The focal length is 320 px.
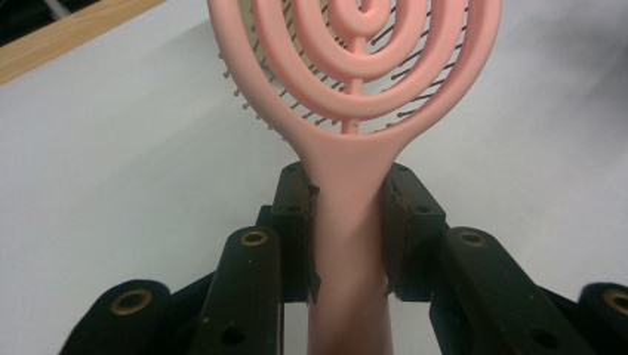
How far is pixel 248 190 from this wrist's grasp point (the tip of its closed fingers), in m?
0.113

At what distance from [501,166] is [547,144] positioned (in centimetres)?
4.0

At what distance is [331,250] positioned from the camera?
8.0 centimetres

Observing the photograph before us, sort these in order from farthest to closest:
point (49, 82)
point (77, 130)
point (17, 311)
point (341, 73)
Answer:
point (49, 82) > point (77, 130) > point (17, 311) > point (341, 73)

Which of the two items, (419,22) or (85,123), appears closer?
(419,22)

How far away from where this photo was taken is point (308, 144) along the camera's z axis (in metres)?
0.073

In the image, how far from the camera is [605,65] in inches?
10.05

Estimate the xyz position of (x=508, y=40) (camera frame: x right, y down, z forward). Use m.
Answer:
(0.168, -0.119, 0.275)

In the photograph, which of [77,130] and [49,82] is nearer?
[77,130]

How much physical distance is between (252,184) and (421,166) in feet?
0.373

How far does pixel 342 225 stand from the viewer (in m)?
0.078

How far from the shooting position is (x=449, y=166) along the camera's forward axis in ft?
0.706

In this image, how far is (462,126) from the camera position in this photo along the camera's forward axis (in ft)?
0.758

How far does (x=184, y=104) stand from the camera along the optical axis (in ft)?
0.835

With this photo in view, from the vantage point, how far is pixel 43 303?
7.16 inches

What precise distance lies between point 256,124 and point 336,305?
18.2 centimetres

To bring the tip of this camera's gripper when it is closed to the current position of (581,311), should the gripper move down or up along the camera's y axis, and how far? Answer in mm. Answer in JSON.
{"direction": "down", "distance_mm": 17}

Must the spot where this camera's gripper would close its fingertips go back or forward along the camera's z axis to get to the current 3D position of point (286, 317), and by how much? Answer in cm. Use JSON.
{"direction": "forward", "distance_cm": 5.9}

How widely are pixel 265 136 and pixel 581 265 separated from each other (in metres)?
0.209

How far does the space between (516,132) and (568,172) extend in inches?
1.61

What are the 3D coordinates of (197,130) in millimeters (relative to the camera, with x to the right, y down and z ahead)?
(-87, -35, 240)

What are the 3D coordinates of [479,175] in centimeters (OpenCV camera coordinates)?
(10.9, -0.2, 21.1)

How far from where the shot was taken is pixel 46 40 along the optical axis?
13.14 inches

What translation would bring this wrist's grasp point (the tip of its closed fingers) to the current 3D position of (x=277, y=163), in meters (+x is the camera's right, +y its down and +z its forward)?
(-0.035, -0.017, 0.109)

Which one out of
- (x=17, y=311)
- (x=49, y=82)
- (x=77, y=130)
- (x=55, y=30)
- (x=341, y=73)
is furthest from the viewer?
(x=55, y=30)

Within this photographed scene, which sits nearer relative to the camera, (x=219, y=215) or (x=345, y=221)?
(x=345, y=221)
